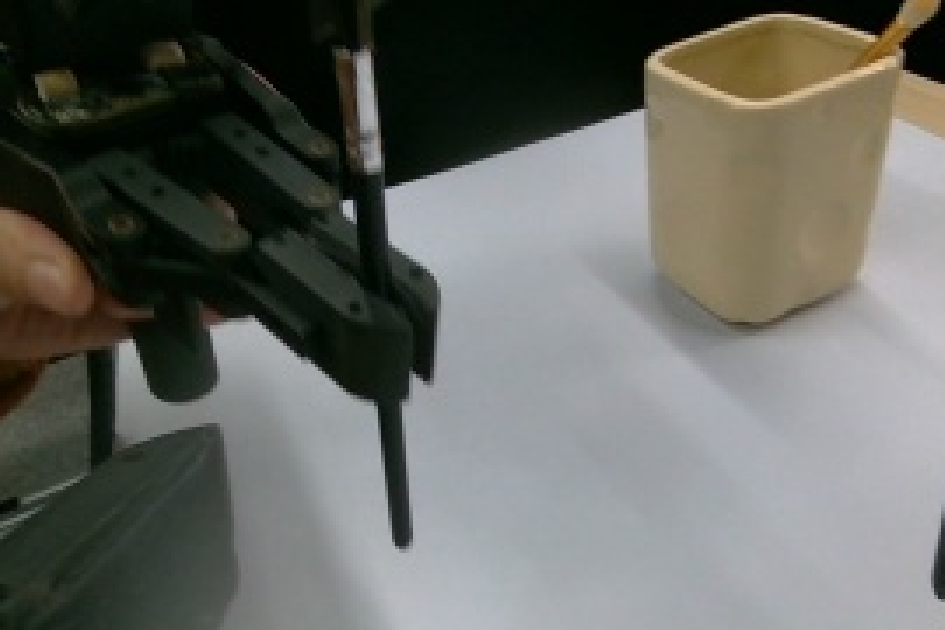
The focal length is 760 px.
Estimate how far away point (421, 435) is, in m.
0.341
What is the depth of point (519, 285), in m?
0.416
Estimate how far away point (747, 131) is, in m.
0.288
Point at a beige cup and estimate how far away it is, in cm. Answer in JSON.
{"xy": [768, 120], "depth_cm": 28.5}
